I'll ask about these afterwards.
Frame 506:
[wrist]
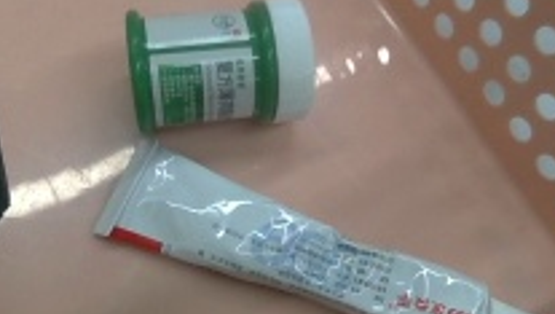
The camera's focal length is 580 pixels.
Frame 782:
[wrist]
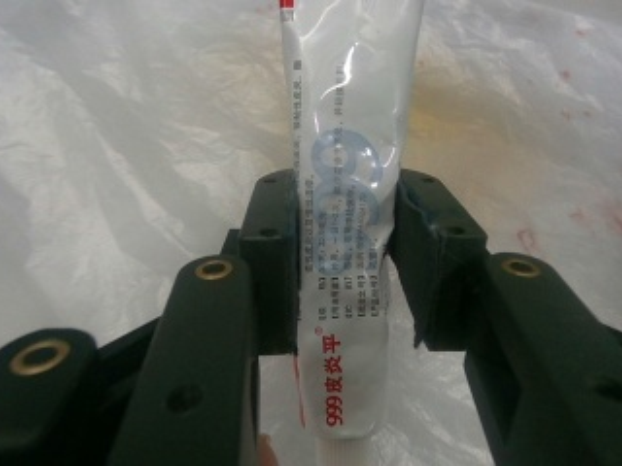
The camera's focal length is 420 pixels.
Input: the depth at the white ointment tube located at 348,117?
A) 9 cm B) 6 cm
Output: A
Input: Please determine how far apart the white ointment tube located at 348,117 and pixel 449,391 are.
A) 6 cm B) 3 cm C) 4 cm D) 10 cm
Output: D
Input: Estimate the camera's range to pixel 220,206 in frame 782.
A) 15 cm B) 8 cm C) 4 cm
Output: A
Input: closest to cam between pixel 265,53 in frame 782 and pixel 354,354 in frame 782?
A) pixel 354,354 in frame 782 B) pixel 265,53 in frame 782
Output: A
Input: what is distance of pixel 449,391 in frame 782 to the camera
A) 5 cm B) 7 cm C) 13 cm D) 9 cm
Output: C
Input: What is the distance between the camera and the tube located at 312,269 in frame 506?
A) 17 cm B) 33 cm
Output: A
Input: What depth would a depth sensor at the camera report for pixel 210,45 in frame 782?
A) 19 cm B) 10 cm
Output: A
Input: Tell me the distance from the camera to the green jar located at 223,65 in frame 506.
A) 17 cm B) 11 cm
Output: A
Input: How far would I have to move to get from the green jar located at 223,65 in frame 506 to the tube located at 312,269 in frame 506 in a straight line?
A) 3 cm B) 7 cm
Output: B
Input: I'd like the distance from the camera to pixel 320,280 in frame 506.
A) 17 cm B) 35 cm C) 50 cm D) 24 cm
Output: A
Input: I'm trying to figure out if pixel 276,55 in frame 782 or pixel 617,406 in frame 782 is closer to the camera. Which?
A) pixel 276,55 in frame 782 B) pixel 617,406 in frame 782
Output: B
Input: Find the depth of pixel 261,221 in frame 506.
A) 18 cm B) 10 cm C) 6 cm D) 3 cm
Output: A
